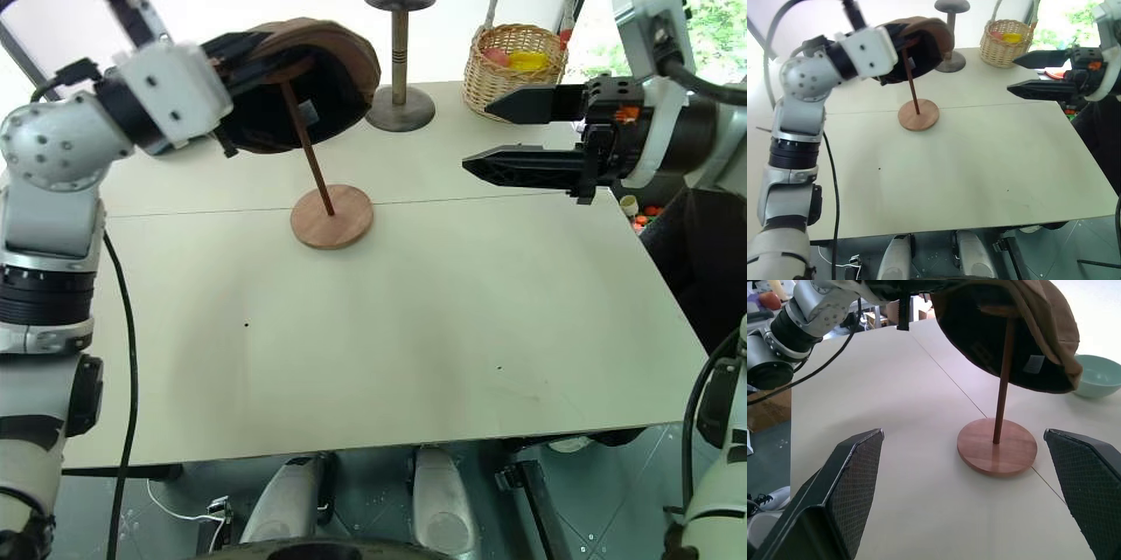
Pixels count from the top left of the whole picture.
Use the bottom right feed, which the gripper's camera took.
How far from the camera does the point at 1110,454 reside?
0.07 m

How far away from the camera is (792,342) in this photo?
1.030ft

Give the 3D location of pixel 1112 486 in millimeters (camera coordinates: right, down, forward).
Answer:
(51, 19, 65)

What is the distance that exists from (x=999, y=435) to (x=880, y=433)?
1.036ft

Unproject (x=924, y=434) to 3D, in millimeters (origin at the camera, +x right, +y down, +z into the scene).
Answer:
(-13, 28, 435)

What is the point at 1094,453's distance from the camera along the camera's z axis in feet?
0.24

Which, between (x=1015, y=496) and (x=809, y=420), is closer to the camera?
(x=1015, y=496)

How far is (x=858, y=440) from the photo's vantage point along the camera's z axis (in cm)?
8.0

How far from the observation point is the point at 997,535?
0.29 meters

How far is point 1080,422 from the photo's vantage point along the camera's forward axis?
1.451 feet

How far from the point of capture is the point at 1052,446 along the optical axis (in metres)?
0.10

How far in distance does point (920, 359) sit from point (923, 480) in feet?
1.29

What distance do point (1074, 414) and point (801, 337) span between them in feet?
1.62

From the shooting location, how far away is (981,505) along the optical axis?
0.33 meters

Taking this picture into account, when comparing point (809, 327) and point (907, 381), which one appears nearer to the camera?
point (809, 327)

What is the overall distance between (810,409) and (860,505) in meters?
0.49

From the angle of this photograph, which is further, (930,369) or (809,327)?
(930,369)

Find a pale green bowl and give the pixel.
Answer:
(1097,375)
